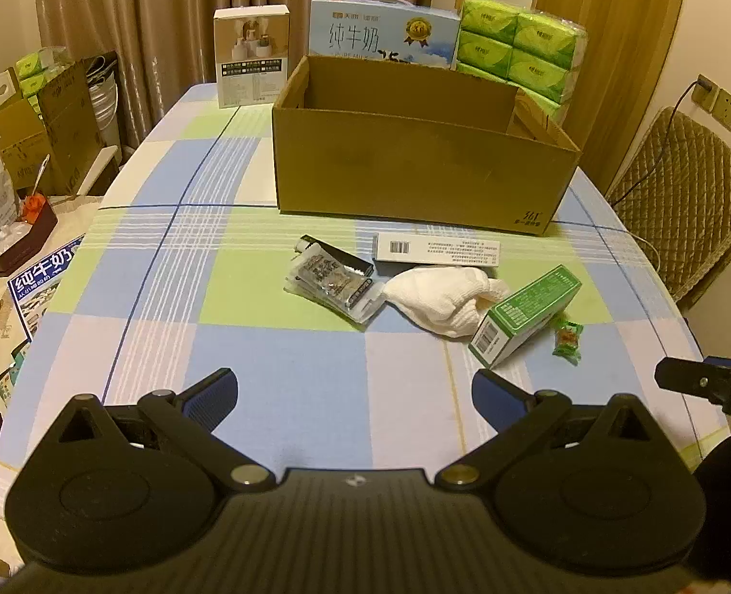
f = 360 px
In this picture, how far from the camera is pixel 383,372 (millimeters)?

287 mm

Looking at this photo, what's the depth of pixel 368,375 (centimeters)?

28 cm

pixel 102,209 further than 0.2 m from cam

yep

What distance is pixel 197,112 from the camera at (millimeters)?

554 mm

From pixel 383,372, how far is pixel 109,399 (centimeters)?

23 cm

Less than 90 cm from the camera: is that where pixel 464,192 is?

yep

